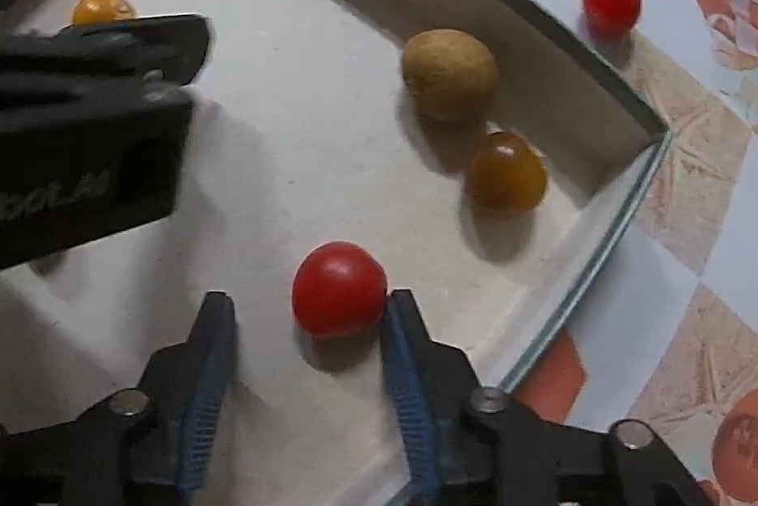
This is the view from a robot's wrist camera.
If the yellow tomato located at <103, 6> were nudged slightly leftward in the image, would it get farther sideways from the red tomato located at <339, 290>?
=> yes
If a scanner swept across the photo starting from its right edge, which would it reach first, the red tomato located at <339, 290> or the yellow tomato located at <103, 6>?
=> the red tomato
